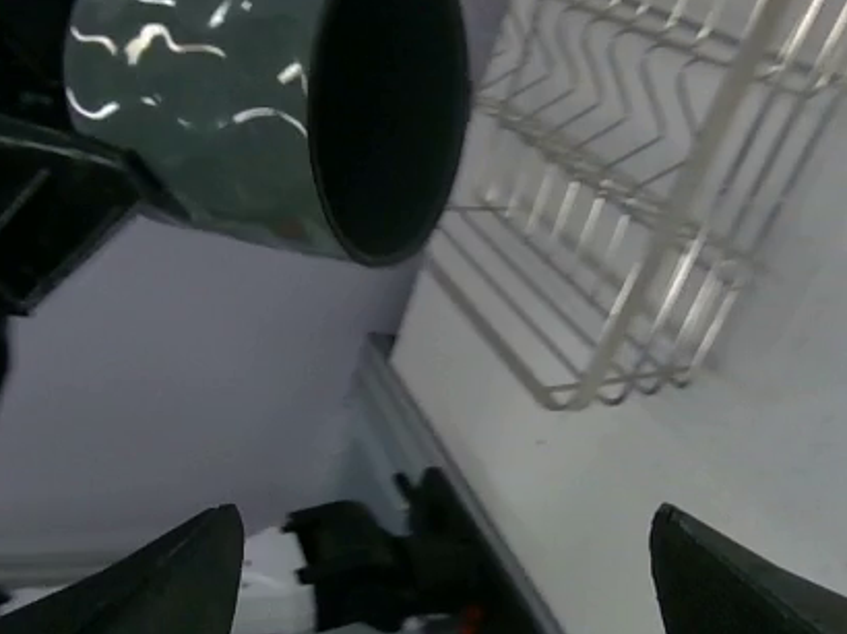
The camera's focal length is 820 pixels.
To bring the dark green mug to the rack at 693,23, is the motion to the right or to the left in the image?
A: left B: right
B
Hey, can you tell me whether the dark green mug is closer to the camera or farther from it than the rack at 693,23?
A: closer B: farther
A
